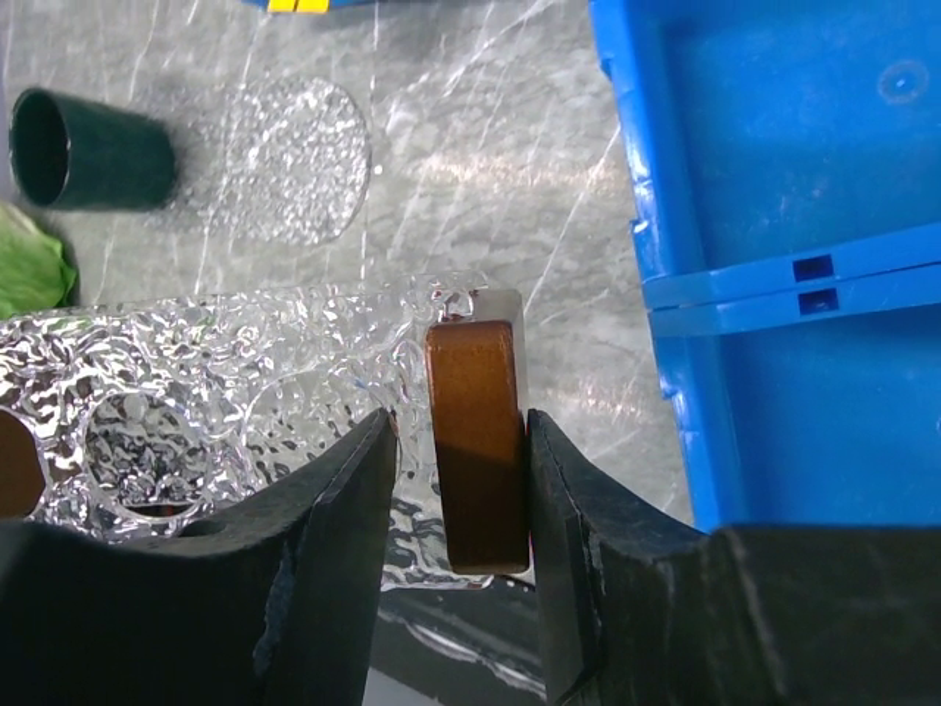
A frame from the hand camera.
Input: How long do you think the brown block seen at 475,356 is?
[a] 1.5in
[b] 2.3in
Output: [b] 2.3in
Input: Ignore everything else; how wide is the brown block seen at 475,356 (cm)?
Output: 2.0cm
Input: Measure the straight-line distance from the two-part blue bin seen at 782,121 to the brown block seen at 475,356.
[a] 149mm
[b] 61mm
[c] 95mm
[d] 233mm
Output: [d] 233mm
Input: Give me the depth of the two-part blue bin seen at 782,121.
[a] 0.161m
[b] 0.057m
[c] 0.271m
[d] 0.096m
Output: [c] 0.271m
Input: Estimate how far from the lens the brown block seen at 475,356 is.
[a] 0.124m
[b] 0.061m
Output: [a] 0.124m
